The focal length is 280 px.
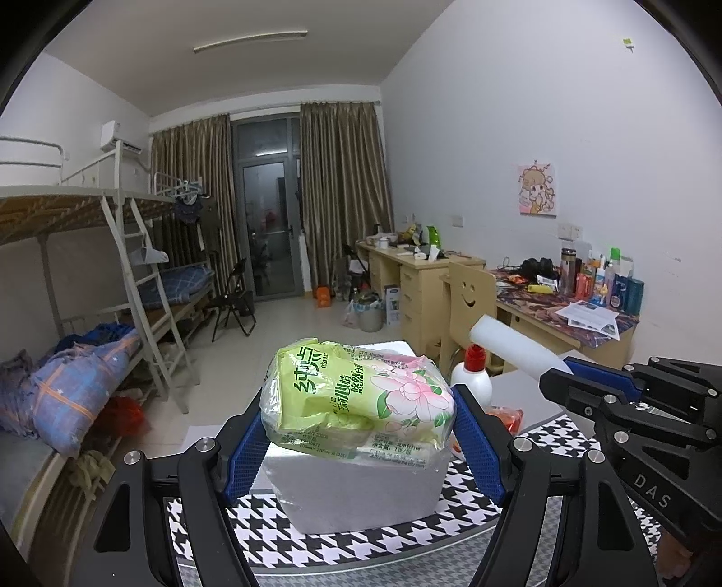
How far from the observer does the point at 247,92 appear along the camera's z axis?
2.65 m

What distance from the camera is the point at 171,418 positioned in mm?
1436

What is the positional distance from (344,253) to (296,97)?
2.38m

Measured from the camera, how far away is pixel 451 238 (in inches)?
91.92

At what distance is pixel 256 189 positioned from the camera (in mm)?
3352

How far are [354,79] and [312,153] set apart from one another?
1.30 meters

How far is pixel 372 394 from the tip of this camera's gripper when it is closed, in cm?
3.5

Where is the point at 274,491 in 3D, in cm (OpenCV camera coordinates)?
(-8.3, 16.6, 21.4)

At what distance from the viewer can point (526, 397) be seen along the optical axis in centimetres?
45.6

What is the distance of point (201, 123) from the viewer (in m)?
2.64

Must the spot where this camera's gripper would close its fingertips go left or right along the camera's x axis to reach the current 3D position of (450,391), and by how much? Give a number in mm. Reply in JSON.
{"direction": "right", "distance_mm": 36}

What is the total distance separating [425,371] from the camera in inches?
4.55

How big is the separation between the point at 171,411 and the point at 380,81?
4.53 meters

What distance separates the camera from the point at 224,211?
3.15m

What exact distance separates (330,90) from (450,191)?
251.0 centimetres

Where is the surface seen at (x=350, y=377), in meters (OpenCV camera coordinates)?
(-0.005, 0.023, 0.099)

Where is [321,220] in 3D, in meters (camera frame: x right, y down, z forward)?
(-0.554, -1.245, 3.498)

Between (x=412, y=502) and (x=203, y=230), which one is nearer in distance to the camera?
(x=412, y=502)

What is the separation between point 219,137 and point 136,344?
2.98 meters

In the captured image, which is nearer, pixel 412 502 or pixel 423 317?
pixel 412 502

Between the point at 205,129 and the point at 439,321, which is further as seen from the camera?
the point at 205,129

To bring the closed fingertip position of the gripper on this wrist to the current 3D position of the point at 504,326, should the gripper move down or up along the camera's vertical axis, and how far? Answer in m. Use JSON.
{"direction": "up", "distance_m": 0.027}

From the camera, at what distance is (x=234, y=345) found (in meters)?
2.49

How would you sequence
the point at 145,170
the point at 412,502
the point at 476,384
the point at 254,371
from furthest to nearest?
the point at 145,170
the point at 254,371
the point at 476,384
the point at 412,502

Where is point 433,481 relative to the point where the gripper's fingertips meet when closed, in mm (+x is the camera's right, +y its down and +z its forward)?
(70, 131, 103)

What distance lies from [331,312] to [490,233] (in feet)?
6.55

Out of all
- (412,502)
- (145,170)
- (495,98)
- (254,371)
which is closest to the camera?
(412,502)
